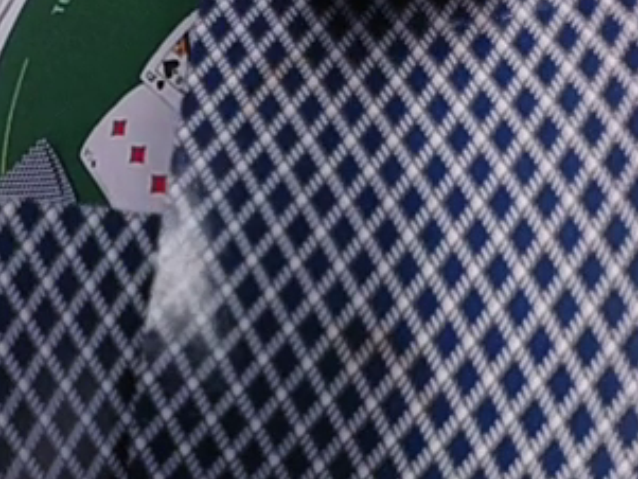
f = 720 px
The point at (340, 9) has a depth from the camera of 6 cm.
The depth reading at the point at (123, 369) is 6 cm.
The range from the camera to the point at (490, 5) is 6 cm.
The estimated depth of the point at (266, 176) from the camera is 6 cm.
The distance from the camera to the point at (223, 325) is 6 cm.
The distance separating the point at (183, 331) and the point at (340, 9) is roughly 3 cm.
